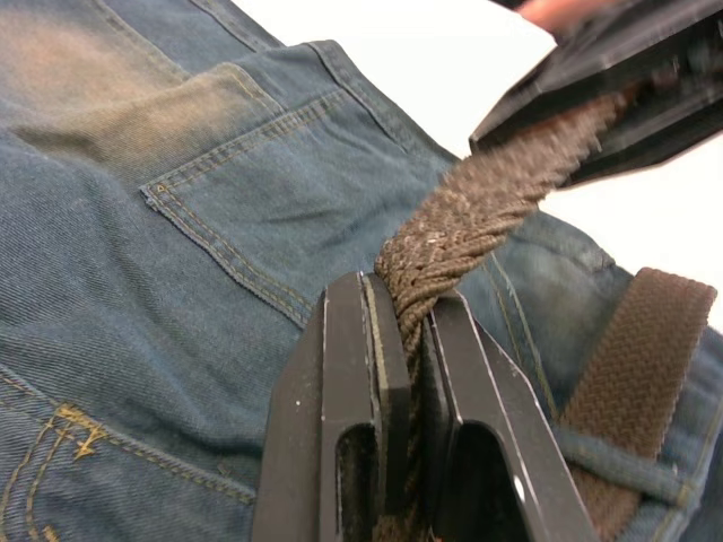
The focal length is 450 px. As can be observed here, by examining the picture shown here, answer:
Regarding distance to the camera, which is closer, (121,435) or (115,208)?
(121,435)

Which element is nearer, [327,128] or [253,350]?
[253,350]

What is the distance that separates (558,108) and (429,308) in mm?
57

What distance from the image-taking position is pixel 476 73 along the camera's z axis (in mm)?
400

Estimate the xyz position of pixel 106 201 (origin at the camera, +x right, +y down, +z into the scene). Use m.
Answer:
(-0.110, -0.029, 0.191)

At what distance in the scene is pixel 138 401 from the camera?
145mm

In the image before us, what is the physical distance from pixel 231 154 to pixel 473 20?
0.386 metres

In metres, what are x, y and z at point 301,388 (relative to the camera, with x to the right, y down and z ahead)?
(-0.008, 0.017, 0.062)

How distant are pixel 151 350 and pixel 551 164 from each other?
14.0 centimetres

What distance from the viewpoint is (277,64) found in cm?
28.2

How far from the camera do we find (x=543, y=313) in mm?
209

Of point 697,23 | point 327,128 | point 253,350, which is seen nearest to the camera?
point 697,23

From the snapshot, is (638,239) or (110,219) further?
(638,239)

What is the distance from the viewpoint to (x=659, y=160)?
110mm

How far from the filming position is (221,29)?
316 mm

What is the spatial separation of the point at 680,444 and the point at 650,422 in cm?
2.5

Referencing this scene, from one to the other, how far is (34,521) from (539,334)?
19.3cm

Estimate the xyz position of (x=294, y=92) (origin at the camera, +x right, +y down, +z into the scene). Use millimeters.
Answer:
(-41, -110, 276)

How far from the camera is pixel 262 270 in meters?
0.193

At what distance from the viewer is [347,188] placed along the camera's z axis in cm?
24.0

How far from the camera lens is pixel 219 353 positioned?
16.1cm

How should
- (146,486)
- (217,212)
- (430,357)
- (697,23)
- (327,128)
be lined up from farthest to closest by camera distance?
(327,128), (217,212), (146,486), (697,23), (430,357)

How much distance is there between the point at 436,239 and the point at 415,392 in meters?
0.028
